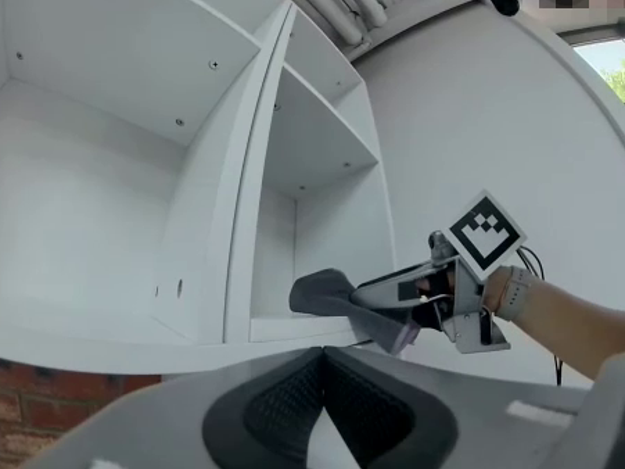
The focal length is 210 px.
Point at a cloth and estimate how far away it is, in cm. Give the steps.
Pixel: (323, 293)
Edge pixels: (296, 281), (416, 335)
Span in the image = sqrt((416 - 296)^2 + (335 - 281)^2) = 132 px
Physical span: about 16.4 cm
Depth = focal length * physical span / span in the image = 210 * 16.4 / 132 = 26.1 cm
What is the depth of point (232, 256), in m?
0.129
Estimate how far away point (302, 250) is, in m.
0.491
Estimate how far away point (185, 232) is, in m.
0.172
